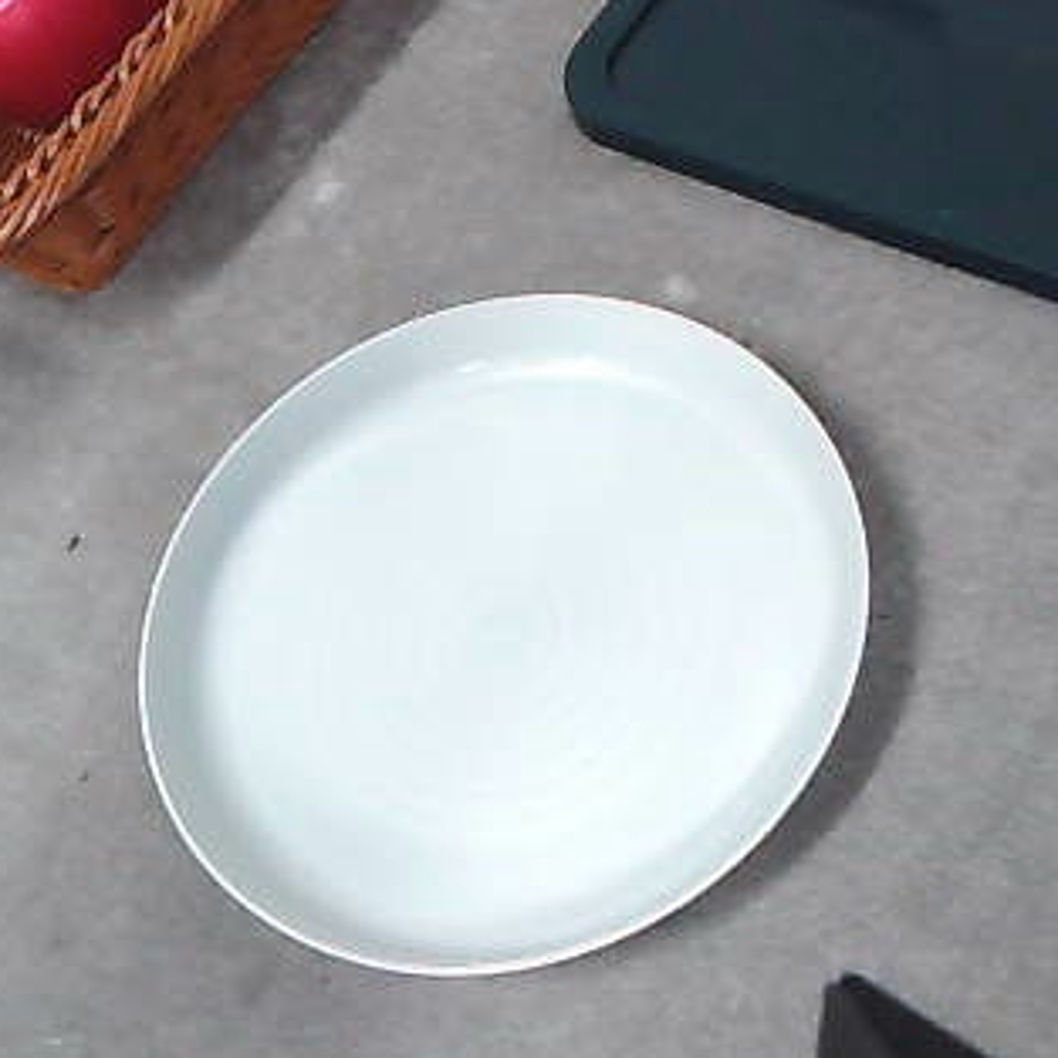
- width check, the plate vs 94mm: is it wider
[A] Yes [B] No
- [A]
